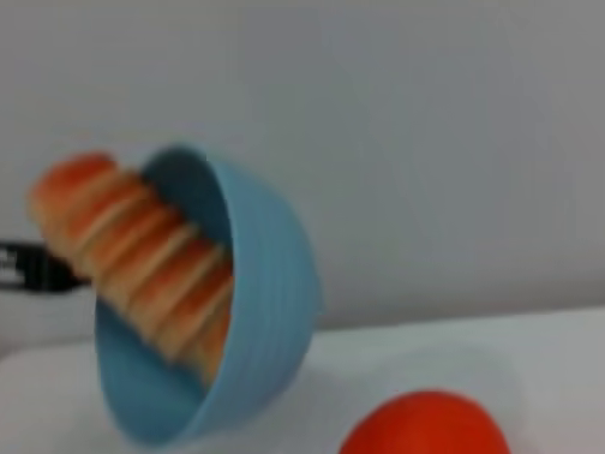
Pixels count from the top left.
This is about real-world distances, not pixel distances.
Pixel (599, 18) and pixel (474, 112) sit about 9.5 cm from each other.
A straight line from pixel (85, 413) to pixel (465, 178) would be 40.9 cm long.
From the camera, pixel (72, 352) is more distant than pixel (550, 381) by 41.2 cm.
